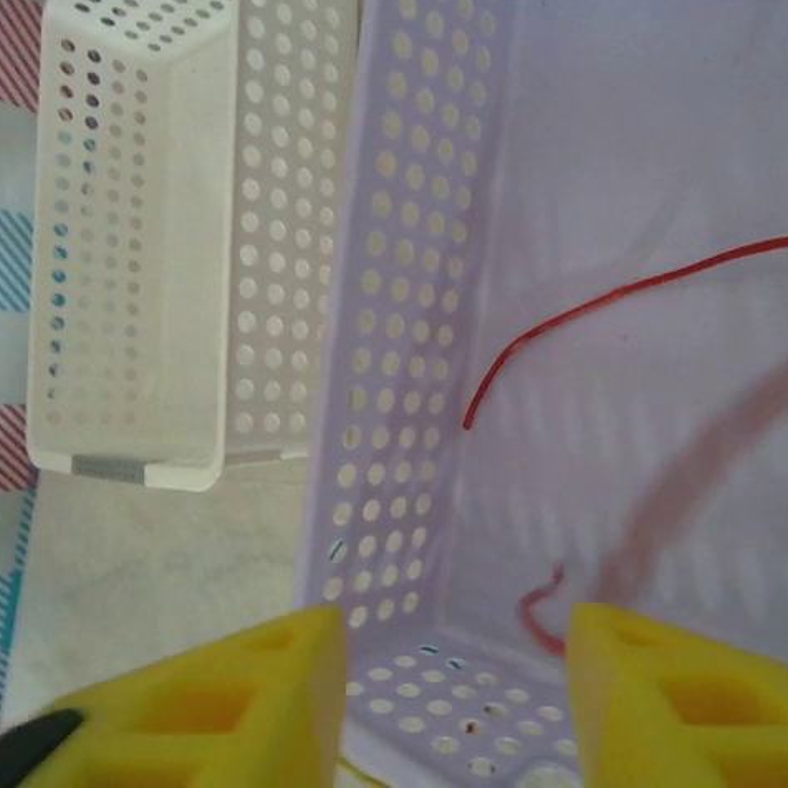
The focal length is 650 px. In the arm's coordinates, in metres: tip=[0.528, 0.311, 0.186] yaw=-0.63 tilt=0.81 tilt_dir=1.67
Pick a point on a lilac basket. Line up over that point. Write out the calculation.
Lilac basket: at (557, 149)
Spot straight below the gripper: (726, 534)
Error right in the picture ~ -0.057 m
Error up in the picture ~ 0.154 m
Picture right, in the arm's axes = (cos(yaw), sin(yaw)) = (cos(-0.63), sin(-0.63)) = (0.808, -0.589)
Picture up, in the arm's axes = (-sin(yaw), cos(yaw)) = (0.589, 0.808)
Move = error right * picture right + error up * picture up = -0.057 * (0.808, -0.589) + 0.154 * (0.589, 0.808) = (0.045, 0.158) m
Goal = tip + move = (0.528, 0.311) + (0.045, 0.158) = (0.573, 0.469) m
Length of the move = sqrt(0.045**2 + 0.158**2) = 0.164 m
Already lined up (within 0.02 m)? 0.164 >= 0.02, so no
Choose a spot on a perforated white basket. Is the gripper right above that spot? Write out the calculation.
Perforated white basket: at (177, 283)
Spot straight below the gripper: (726, 534)
Error right in the picture ~ -0.348 m
Error up in the picture ~ 0.151 m
Picture right, in the arm's axes = (cos(yaw), sin(yaw)) = (cos(-0.63), sin(-0.63)) = (0.808, -0.589)
Picture up, in the arm's axes = (-sin(yaw), cos(yaw)) = (0.589, 0.808)
Move = error right * picture right + error up * picture up = -0.348 * (0.808, -0.589) + 0.151 * (0.589, 0.808) = (-0.192, 0.327) m
Goal = tip + move = (0.528, 0.311) + (-0.192, 0.327) = (0.336, 0.638) m
Length of the move = sqrt((-0.192)**2 + 0.327**2) = 0.379 m
Lined up (within 0.02 m)? 0.379 >= 0.02, so no
